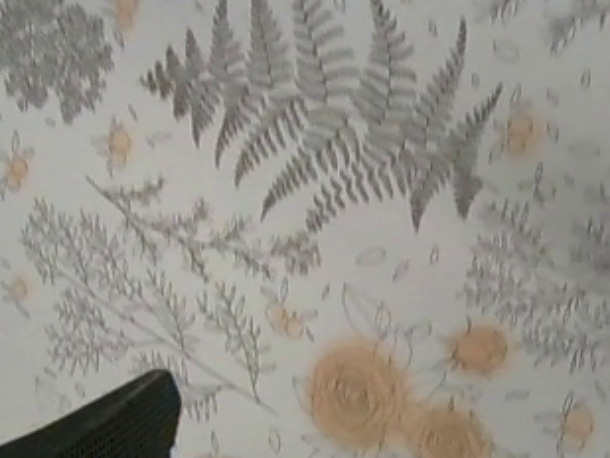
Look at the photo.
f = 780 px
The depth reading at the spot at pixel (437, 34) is 11.4 in.
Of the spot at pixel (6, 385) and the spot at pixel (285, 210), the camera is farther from the spot at pixel (6, 385).
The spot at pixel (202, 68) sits 13.2 in from the camera.
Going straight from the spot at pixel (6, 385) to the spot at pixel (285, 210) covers 7.1 in.
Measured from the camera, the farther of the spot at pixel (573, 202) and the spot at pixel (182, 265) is the spot at pixel (182, 265).
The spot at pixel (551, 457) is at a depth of 10.8 in.
